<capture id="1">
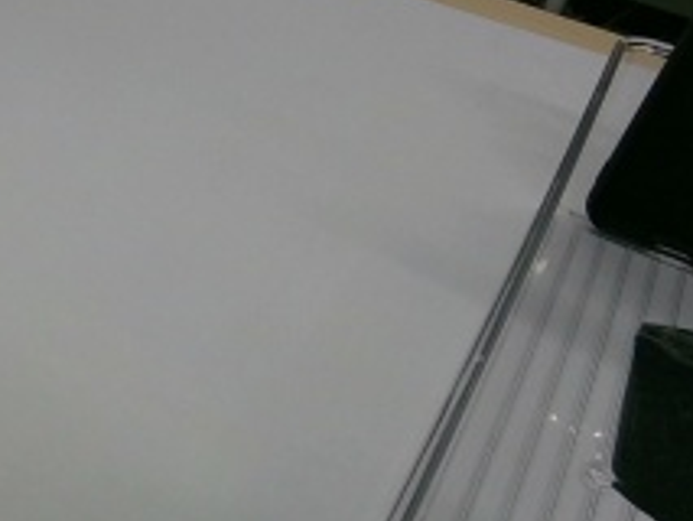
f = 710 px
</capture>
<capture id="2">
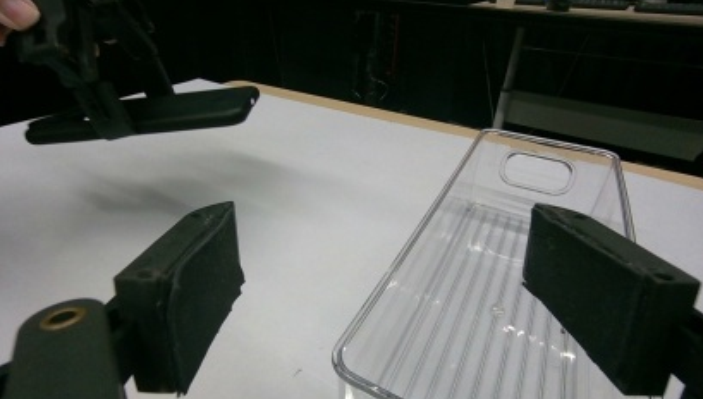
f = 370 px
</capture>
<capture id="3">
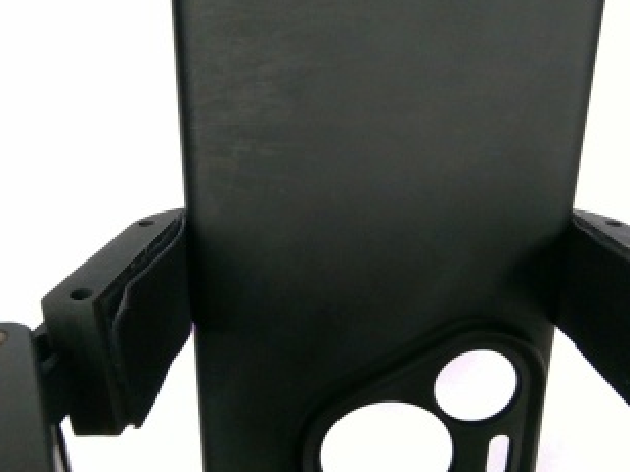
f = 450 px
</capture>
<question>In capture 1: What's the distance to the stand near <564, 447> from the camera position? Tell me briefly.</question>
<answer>It's about 22.7 centimetres away.</answer>
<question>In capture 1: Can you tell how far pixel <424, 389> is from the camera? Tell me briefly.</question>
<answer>About 23.4 centimetres.</answer>
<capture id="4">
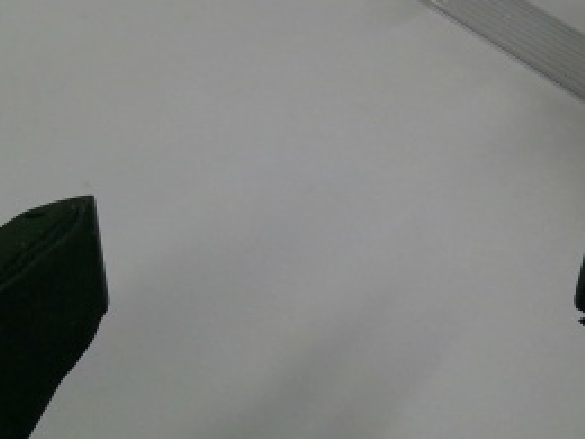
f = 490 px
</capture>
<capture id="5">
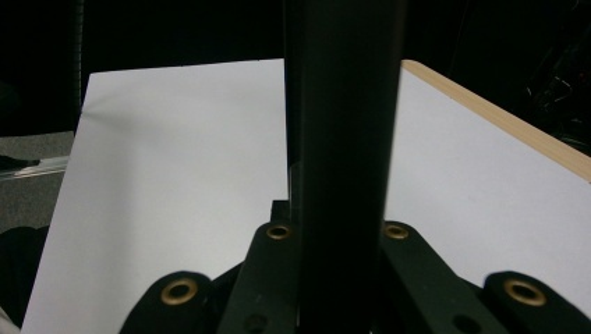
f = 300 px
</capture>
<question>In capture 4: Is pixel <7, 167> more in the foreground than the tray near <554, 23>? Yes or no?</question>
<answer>yes</answer>
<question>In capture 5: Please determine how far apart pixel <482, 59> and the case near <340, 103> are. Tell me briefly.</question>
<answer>It comes to 166.6 centimetres.</answer>
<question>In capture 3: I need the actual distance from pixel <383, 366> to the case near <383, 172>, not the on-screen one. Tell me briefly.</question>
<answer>3.8 centimetres</answer>
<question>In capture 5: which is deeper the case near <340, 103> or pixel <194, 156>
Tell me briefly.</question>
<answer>Pixel <194, 156>, I'd say.</answer>
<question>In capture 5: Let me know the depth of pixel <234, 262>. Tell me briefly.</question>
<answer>Somewhere near 21.9 centimetres.</answer>
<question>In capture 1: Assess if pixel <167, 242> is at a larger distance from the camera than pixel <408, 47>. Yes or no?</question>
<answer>no</answer>
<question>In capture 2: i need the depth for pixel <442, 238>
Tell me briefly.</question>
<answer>Pixel <442, 238> sits about 30.4 centimetres away.</answer>
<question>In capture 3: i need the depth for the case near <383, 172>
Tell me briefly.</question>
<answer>It's roughly 7.5 centimetres from the lens.</answer>
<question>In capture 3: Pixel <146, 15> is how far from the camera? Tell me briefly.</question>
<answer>Looks like 16.6 centimetres.</answer>
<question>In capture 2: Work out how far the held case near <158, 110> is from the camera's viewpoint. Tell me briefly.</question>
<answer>It's 27.9 centimetres away.</answer>
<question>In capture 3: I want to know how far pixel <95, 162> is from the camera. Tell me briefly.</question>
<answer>Pixel <95, 162> sits about 17.4 centimetres away.</answer>
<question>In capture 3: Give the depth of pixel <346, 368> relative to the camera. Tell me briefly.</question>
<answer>It's 8.6 centimetres away.</answer>
